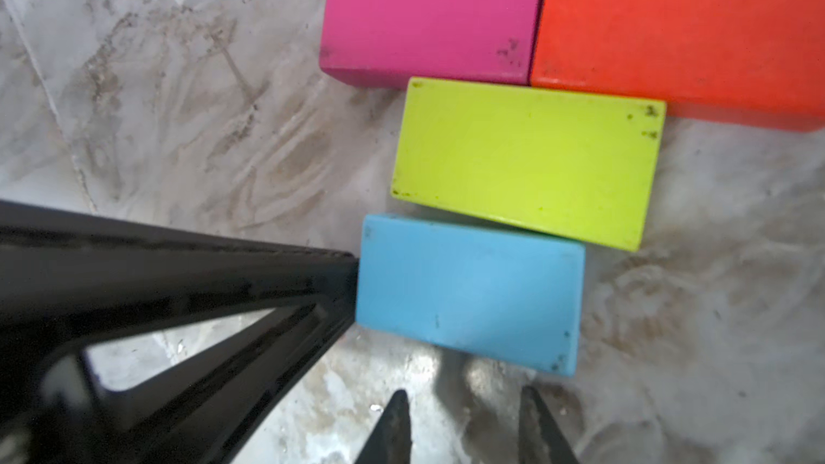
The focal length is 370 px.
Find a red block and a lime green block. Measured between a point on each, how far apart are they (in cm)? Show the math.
Red block: at (731, 31), depth ≈ 7.0 cm
Lime green block: at (540, 159), depth ≈ 8.2 cm
Offset across the image ≈ 4.1 cm
Depth offset = 8.2 - 7.0 = 1.2 cm
Straight-line distance = sqrt(offset across the image^2 + depth offset^2) = sqrt(4.1^2 + 1.2^2) = 4.3 cm
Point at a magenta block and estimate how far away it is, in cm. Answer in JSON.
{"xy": [427, 17], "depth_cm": 9.1}
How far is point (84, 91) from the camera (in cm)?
16.4
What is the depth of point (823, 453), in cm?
7.6
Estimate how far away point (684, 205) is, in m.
0.085
